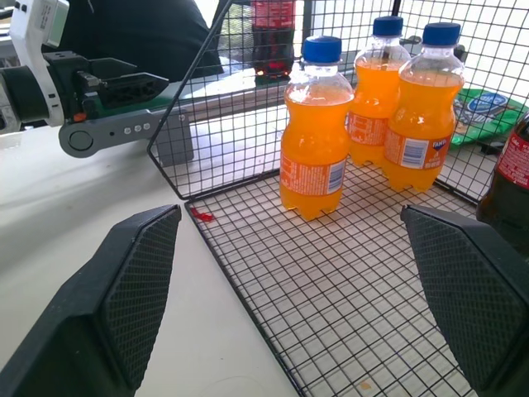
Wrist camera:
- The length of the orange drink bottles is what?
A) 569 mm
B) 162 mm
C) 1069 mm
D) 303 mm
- B
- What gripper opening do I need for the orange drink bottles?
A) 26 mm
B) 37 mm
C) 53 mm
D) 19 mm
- C
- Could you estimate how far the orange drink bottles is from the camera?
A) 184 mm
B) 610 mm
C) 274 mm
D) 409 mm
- C
